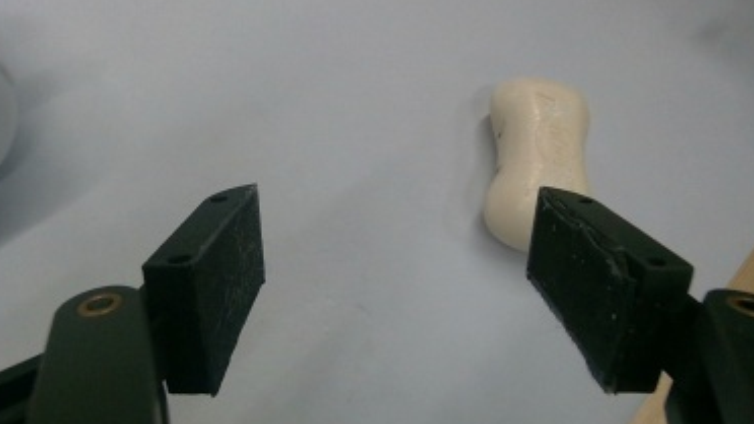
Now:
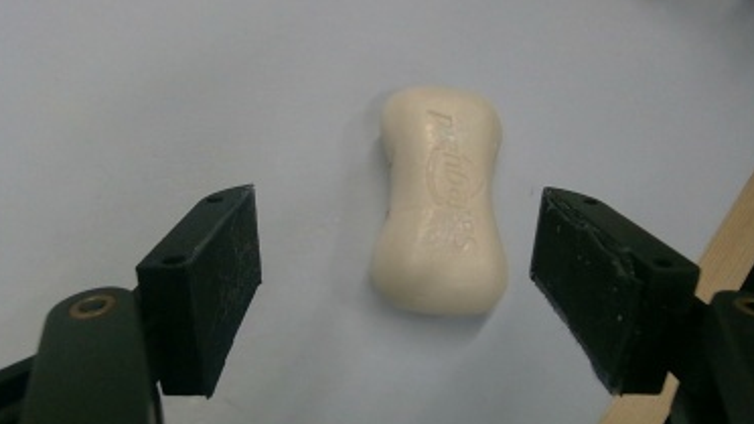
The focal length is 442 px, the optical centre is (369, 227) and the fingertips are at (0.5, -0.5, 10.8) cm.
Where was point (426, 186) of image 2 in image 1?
[535, 147]
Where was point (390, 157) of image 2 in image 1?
[499, 128]
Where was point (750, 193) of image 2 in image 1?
out of view
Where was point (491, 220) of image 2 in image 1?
[586, 179]
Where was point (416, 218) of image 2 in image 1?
[528, 169]
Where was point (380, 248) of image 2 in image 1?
[493, 193]
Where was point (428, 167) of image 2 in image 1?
[536, 133]
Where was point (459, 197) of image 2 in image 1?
[561, 158]
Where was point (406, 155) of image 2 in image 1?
[517, 124]
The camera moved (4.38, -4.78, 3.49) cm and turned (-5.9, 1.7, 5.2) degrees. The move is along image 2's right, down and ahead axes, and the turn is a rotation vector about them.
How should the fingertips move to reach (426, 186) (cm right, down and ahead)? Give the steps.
Same point in image 1: (535, 147)
Lens distortion: small
Corrected for the turn = (535, 147) rotated by (5.9, -1.7, -5.2) degrees = (514, 86)
Disparity in y = 86 - 186 = -100 px
Pixels from centre = 86 - 227 = -141 px
Depth = (focal length * move down - pixels from centre * move ahead) / disparity = (442 * (-4.78) - (-141) * 3.49) / (-100) = (-2112.76 - (-492.09)) / (-100) = -1620.67 / (-100) = 16.2 cm
Right of the camera = (x - centre x) * depth / focal length = (426 - 369) * 16.2 / 442 = 2.1 cm
Down from the camera = (y - centre y) * depth / focal length = (186 - 227) * 16.2 / 442 = -1.5 cm
From the fingertips = (right, down, depth) - fingertips = (2.1, -1.5, 16.2) - (0.5, -0.5, 10.8) = (1.6, -1.0, 5.4) cm
If I closed now, would that point be between the fingertips? no
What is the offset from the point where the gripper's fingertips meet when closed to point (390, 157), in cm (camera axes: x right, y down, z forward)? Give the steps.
Same point in image 1: (499, 128)
Lens distortion: small
Corrected for the turn = (499, 128) rotated by (5.9, -1.7, -5.2) degrees = (477, 69)
Disparity in y = 69 - 157 = -88 px
Pixels from centre = 69 - 227 = -158 px
Depth = (focal length * move down - pixels from centre * move ahead) / disparity = (442 * (-4.78) - (-158) * 3.49) / (-88) = (-2112.76 - (-551.42)) / (-88) = -1561.34 / (-88) = 17.7 cm
Right of the camera = (x - centre x) * depth / focal length = (390 - 369) * 17.7 / 442 = 0.8 cm
Down from the camera = (y - centre y) * depth / focal length = (157 - 227) * 17.7 / 442 = -2.8 cm
From the fingertips = (right, down, depth) - fingertips = (0.8, -2.8, 17.7) - (0.5, -0.5, 10.8) = (0.3, -2.3, 6.9) cm
If I closed now, would that point be between the fingertips? no
